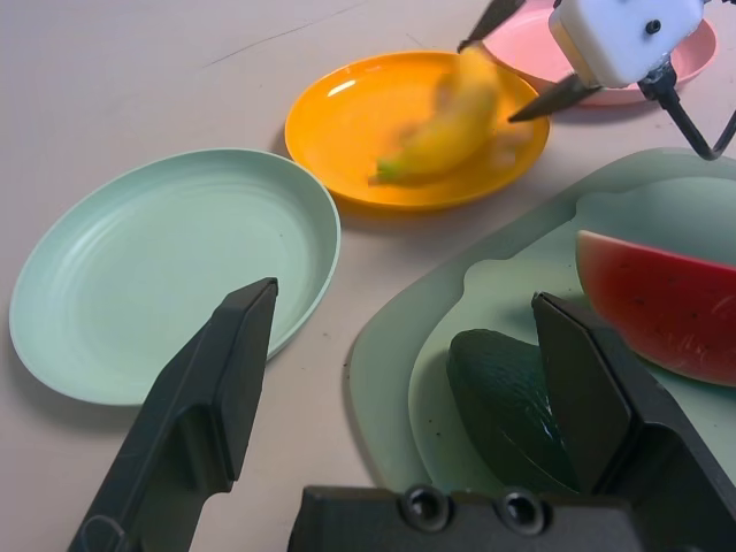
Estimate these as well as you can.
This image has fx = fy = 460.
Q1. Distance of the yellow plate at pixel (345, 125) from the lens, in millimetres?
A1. 389 mm or so.

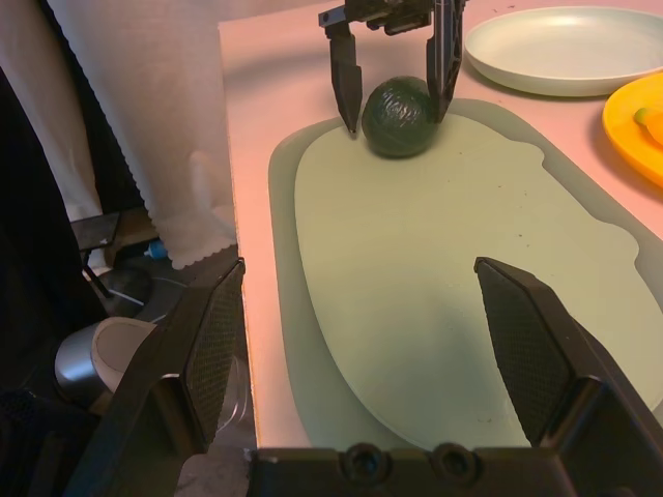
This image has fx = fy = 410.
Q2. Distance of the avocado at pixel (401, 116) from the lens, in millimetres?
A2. 298 mm or so.

